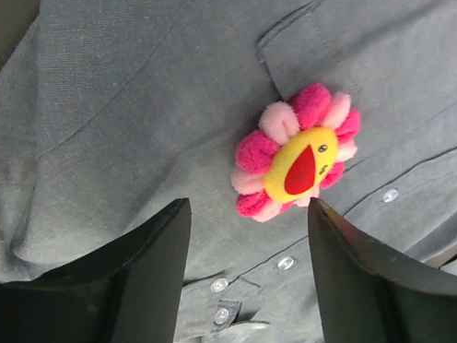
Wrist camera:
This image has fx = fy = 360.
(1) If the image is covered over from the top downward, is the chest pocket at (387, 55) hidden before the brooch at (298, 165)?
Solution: yes
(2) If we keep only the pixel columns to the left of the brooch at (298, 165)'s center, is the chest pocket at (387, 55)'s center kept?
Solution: no
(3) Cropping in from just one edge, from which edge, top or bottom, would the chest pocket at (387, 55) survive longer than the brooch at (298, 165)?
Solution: bottom
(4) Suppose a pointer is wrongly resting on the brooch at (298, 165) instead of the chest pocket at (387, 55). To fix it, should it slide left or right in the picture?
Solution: right
